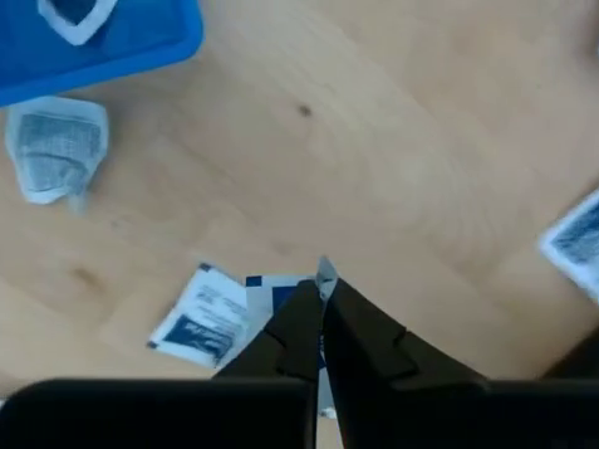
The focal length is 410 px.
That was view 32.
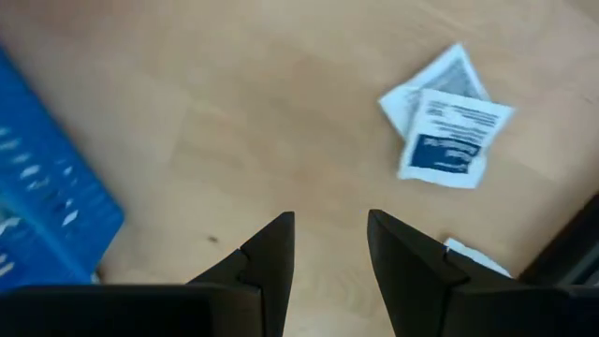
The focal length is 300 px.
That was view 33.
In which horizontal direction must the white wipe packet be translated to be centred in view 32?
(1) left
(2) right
(2)
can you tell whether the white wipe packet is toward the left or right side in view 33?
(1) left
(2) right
(2)
